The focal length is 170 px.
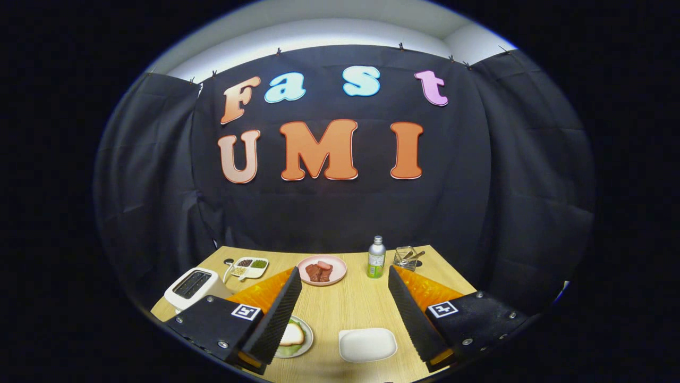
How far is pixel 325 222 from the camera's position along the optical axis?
853mm

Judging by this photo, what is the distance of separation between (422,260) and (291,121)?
3.136 feet

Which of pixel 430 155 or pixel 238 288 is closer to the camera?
pixel 238 288

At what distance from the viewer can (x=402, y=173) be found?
0.768 m

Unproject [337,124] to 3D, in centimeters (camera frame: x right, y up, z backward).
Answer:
(-3.1, 39.3, -74.1)

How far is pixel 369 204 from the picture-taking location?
0.813 meters

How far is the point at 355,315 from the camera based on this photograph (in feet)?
1.287

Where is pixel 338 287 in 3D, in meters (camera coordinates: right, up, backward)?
(-0.020, -0.355, -0.535)

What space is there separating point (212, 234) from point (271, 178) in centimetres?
69.9

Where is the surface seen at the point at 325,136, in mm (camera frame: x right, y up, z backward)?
(-85, 331, -758)

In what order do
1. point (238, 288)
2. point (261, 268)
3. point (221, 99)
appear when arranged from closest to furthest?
1. point (238, 288)
2. point (261, 268)
3. point (221, 99)

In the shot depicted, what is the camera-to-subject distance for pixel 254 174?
83.9 cm

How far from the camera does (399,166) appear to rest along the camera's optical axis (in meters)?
0.763

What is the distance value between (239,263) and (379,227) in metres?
0.688

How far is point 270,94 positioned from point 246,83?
27.4 cm

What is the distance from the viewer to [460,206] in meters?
0.761

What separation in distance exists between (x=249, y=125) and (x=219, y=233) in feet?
2.698

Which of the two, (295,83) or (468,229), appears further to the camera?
(468,229)

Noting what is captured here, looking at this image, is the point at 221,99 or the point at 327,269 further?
the point at 221,99

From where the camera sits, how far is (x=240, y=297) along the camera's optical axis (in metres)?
0.080

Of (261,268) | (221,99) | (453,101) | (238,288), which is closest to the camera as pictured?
(238,288)

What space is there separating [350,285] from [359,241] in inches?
13.13

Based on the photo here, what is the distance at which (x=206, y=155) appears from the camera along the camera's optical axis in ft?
2.773
